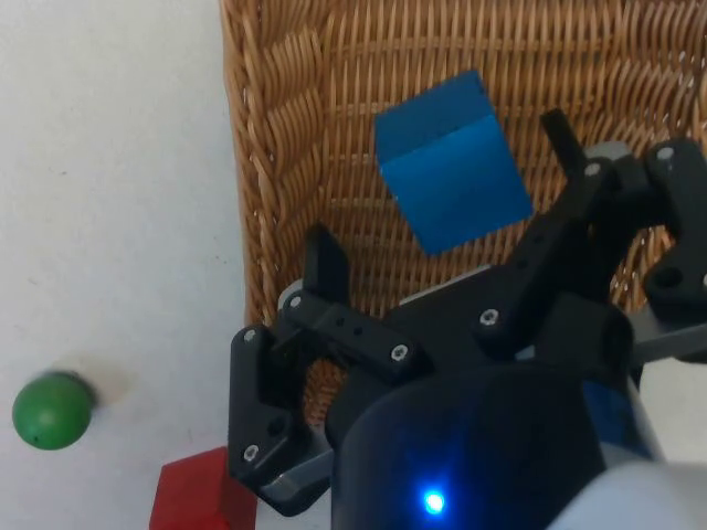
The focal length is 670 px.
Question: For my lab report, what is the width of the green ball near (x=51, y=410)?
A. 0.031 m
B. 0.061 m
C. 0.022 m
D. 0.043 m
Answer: D

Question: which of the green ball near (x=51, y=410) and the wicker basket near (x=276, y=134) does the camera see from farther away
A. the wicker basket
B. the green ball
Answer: B

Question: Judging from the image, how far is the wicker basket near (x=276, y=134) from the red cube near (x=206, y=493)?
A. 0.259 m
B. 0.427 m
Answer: A

